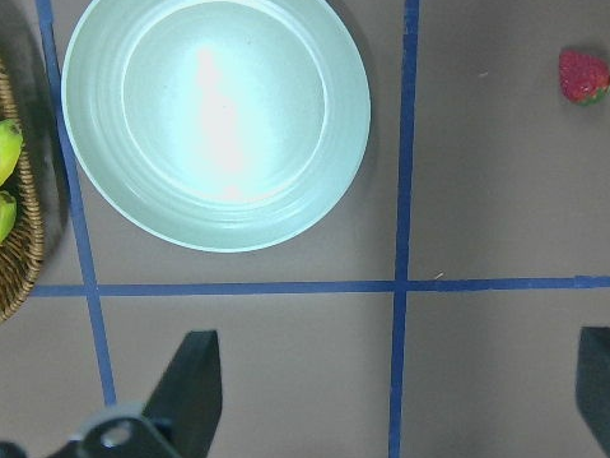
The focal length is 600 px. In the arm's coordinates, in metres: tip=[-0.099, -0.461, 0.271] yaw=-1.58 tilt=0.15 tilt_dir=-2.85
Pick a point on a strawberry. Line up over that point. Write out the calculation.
Strawberry: pixel (583, 77)
Going straight down, the gripper lands at: (362, 123)
Gap right in the image ~ 0.144 m
Gap up in the image ~ 0.027 m
Image right, in the arm's axes = (cos(yaw), sin(yaw)) = (cos(-1.58), sin(-1.58)) = (-0.009, -1.000)
Image up, in the arm's axes = (-sin(yaw), cos(yaw)) = (1.000, -0.009)
Move = gap right * image right + gap up * image up = 0.144 * (-0.009, -1.000) + 0.027 * (1.000, -0.009) = (0.026, -0.144) m
Goal = tip + move = (-0.099, -0.461) + (0.026, -0.144) = (-0.073, -0.605) m
Length of the move = sqrt(0.026**2 + (-0.144)**2) = 0.146 m
Lined up before moving (within 0.02 m)? 0.146 >= 0.02, so no
